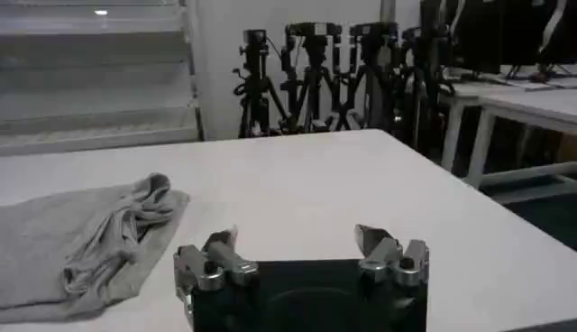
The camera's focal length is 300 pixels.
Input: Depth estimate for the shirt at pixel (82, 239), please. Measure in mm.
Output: I'd estimate 365 mm.
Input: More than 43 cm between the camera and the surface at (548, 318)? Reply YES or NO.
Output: NO.
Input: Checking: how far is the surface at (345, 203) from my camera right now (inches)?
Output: I'd estimate 17.9 in.
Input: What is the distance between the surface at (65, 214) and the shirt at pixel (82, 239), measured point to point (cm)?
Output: 10.4 cm or so.
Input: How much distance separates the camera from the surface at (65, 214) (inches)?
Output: That's 17.1 in.
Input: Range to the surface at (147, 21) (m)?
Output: 0.986 m, roughly.
